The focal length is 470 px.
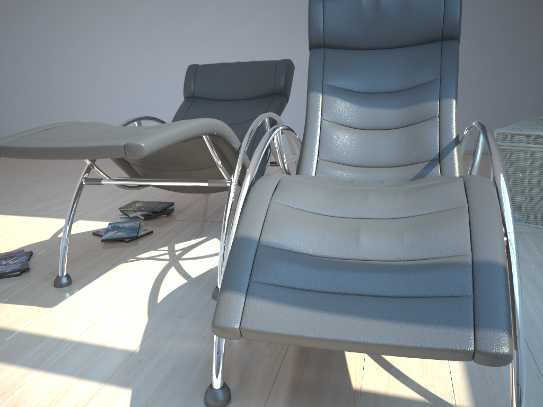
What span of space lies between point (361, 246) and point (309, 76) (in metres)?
1.32

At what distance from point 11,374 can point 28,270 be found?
35.0 inches

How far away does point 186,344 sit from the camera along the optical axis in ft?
5.24

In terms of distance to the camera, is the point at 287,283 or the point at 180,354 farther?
the point at 180,354

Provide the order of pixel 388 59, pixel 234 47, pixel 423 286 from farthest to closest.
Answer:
pixel 234 47 > pixel 388 59 > pixel 423 286

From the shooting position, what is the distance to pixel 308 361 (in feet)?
4.82

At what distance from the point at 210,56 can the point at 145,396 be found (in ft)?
13.8

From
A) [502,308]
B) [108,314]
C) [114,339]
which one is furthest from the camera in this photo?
[108,314]

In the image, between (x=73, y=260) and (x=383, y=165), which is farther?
(x=73, y=260)

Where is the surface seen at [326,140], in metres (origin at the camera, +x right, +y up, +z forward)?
(0.25, 0.29, 2.15)

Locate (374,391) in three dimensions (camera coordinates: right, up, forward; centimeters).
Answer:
(29, -53, 132)

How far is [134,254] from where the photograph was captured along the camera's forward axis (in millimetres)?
2442

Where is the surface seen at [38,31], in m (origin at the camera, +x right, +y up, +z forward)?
(-2.68, 1.99, 5.41)

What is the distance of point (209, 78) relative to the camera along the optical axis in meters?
3.18

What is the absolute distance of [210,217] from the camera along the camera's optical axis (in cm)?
301

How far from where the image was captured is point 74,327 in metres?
1.74

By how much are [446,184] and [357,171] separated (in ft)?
2.44

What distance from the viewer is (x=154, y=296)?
1960 mm

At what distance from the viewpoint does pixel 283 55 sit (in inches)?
189

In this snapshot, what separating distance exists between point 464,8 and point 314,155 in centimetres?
307

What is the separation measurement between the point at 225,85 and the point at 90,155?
5.88ft

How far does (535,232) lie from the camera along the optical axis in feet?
8.04

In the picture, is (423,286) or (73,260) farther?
(73,260)
